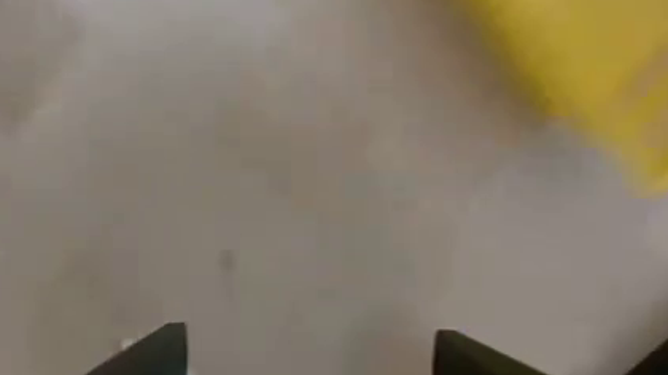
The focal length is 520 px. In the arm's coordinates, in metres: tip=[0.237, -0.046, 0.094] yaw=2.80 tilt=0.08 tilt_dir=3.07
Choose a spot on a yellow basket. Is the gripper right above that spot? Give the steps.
Yellow basket: pixel (638, 48)
Where the gripper would land: (273, 219)
Error right in the image ≈ 0.141 m
Error up in the image ≈ 0.064 m
Image right, in the arm's axes = (cos(yaw), sin(yaw)) = (cos(2.80), sin(2.80)) = (-0.942, 0.335)
Image up, in the arm's axes = (-sin(yaw), cos(yaw)) = (-0.335, -0.942)
Move = error right * image right + error up * image up = 0.141 * (-0.942, 0.335) + 0.064 * (-0.335, -0.942) = (-0.154, -0.013) m
New position = tip + move = (0.237, -0.046) + (-0.154, -0.013) = (0.083, -0.059) m
Length of the move = sqrt((-0.154)^2 + (-0.013)^2) = 0.155 m
Lined up (within 0.02 m)? 0.155 >= 0.02, so no
